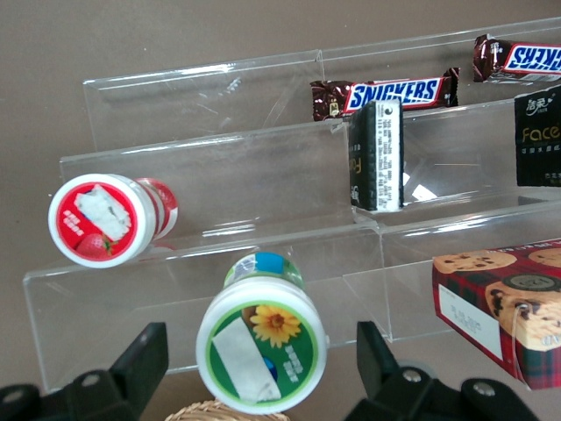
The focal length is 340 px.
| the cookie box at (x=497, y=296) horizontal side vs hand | Right. |
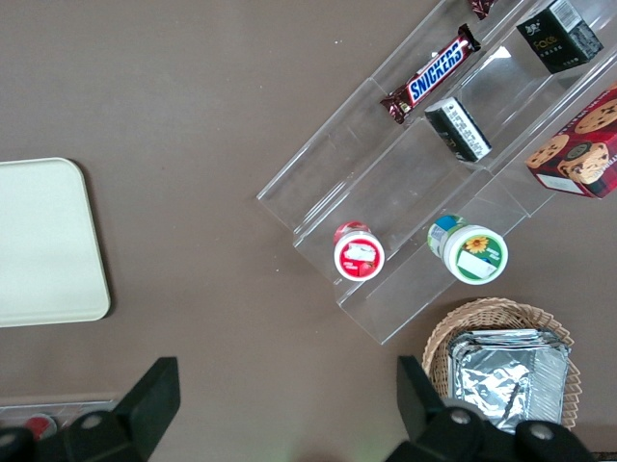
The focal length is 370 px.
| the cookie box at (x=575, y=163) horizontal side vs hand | Right. |
